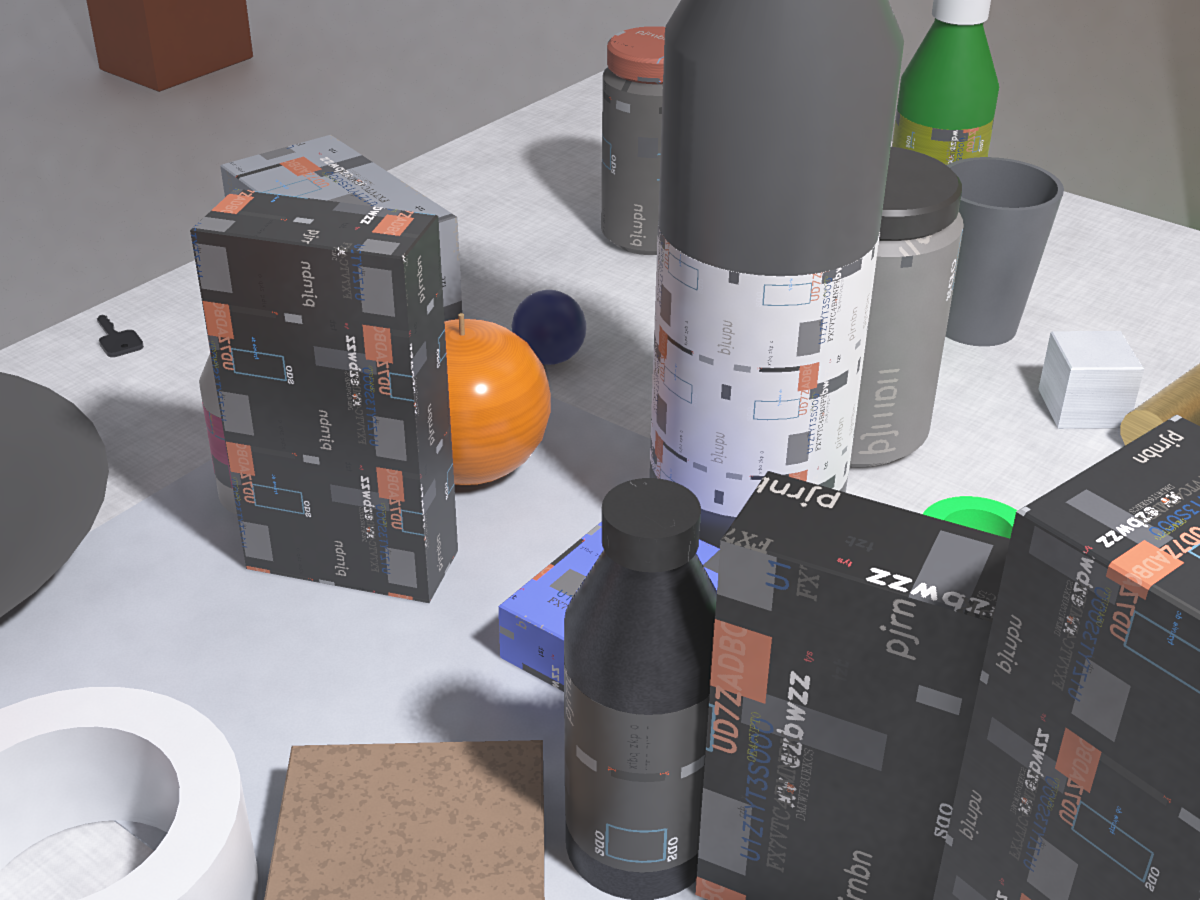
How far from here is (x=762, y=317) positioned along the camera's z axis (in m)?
0.571

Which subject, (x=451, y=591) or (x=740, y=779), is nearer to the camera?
(x=740, y=779)

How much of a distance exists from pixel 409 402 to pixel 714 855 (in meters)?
0.207

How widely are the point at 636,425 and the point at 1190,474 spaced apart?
411mm

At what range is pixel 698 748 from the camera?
0.481 metres

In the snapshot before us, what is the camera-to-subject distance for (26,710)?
521mm

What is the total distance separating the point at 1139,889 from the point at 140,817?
1.135ft

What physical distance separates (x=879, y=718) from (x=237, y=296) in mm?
295

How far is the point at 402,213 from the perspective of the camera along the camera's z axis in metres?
0.574

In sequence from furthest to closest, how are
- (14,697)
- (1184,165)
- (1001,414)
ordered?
(1184,165) > (1001,414) > (14,697)

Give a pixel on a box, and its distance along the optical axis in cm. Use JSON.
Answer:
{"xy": [839, 694], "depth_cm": 43.7}

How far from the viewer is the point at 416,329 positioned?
0.570 meters

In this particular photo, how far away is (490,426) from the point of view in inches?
26.31

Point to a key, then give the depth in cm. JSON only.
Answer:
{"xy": [118, 339], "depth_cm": 81.4}

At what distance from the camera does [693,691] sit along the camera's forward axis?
463 millimetres

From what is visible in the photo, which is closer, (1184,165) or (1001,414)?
(1001,414)

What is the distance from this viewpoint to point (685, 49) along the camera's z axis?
20.97 inches

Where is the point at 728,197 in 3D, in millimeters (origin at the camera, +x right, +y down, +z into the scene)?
(47, -93, 547)

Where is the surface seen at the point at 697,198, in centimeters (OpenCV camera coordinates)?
(3.6, -9.4, 55.6)
